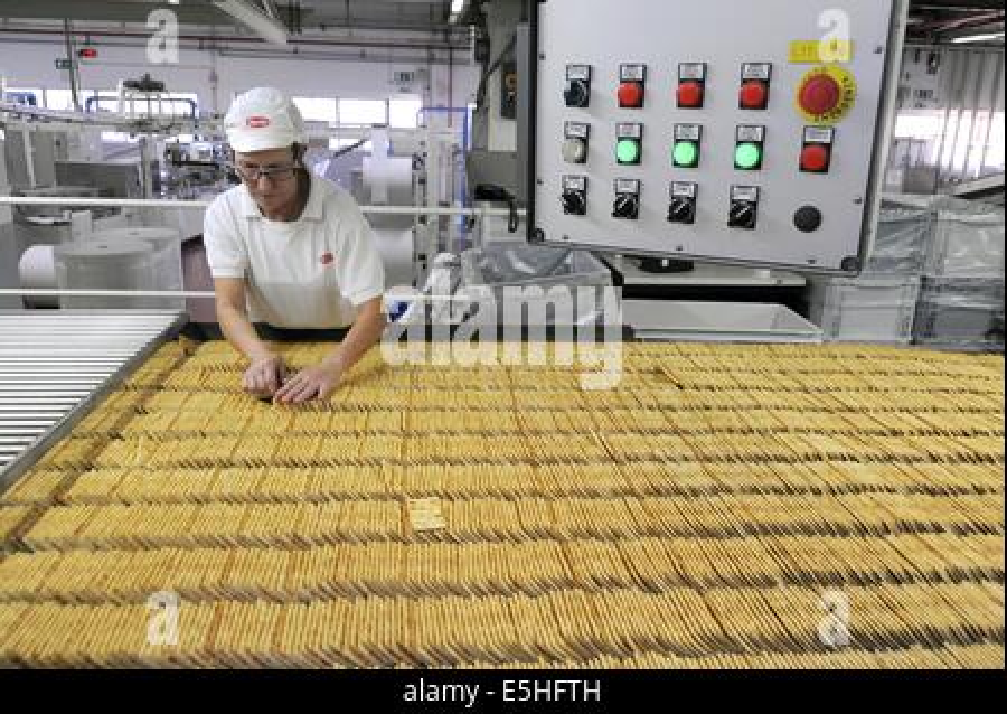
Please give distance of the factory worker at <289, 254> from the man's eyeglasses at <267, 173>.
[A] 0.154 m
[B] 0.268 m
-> B
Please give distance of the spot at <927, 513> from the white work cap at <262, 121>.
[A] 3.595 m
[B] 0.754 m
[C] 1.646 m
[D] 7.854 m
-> C
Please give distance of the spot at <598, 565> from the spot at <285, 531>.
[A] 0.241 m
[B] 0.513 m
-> B
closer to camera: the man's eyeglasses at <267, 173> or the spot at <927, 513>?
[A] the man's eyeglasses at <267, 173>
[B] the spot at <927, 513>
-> B
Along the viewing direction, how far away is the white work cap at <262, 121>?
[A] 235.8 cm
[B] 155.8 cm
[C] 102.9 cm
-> A
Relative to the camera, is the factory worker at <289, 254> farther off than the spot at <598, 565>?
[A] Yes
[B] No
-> A
